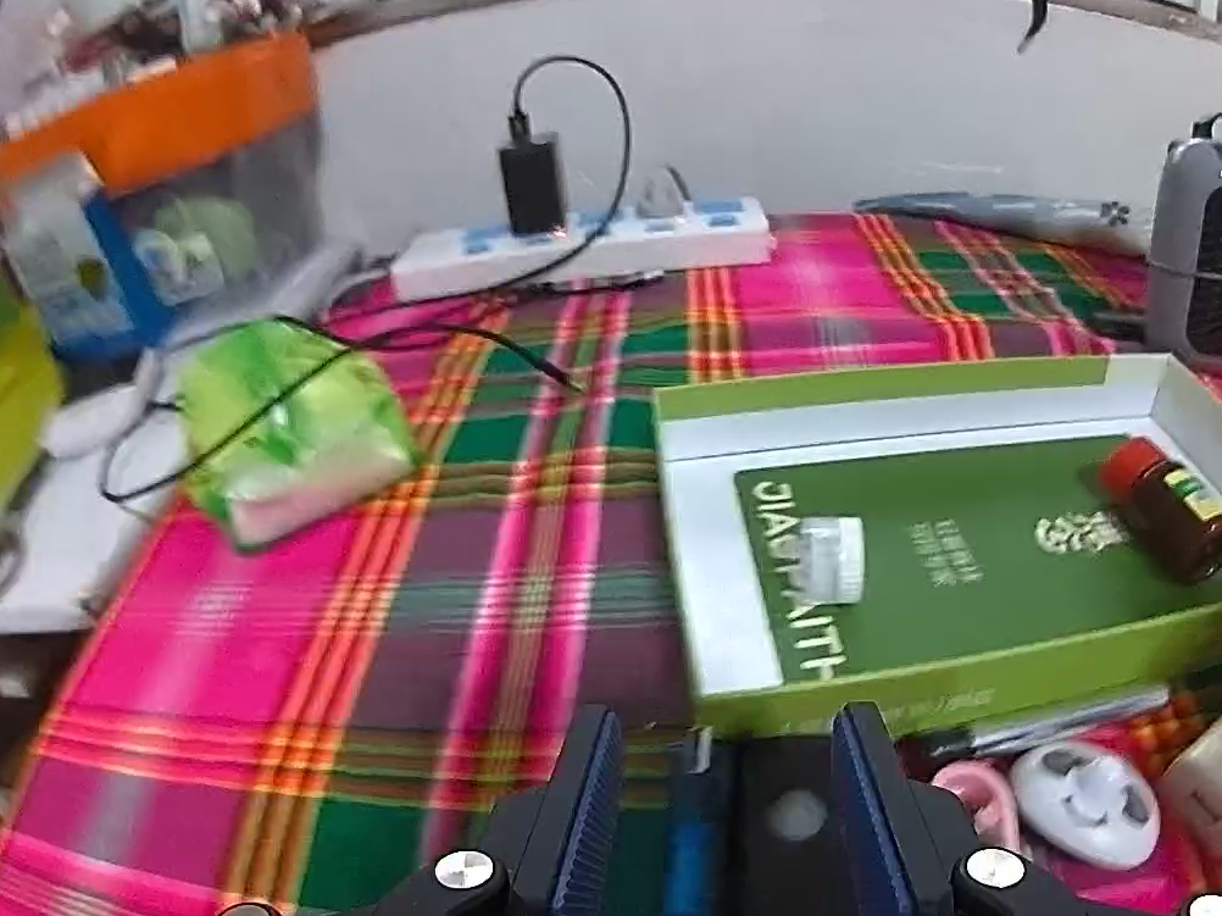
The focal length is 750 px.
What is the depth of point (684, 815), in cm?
16.8
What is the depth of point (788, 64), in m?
0.576
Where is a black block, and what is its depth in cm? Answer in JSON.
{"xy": [796, 850], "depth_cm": 15.9}
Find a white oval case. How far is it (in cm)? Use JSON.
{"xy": [1081, 801], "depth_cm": 16.1}
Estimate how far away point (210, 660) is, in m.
0.231
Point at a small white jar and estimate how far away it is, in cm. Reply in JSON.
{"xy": [831, 558], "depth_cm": 22.5}
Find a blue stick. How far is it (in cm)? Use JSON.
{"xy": [693, 838], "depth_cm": 16.3}
